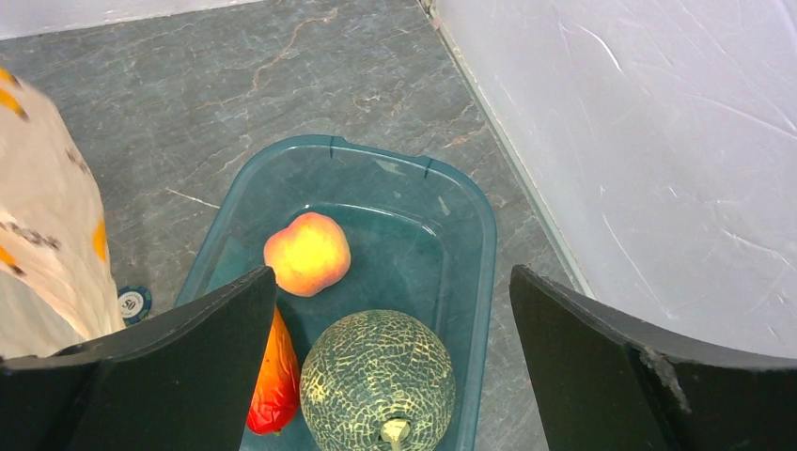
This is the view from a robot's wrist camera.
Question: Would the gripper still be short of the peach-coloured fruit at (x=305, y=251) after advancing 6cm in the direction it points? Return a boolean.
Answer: true

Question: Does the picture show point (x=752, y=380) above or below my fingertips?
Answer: In the picture, point (x=752, y=380) is below the fingertips.

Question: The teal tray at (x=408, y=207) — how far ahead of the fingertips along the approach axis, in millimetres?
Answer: Estimated 223mm.

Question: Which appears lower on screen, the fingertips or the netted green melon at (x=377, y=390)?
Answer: The netted green melon at (x=377, y=390) is lower in the picture.

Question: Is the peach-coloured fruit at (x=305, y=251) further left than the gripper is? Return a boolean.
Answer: true

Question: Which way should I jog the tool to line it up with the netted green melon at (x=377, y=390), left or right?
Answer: Left, that's it.

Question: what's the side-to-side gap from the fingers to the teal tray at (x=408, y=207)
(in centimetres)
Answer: Close to 1.4cm right.

